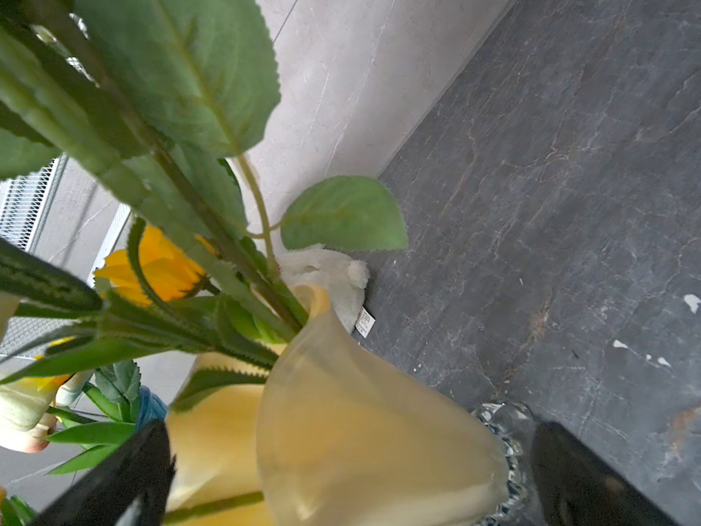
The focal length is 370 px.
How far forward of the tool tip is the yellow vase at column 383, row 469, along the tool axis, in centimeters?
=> 3.2 centimeters
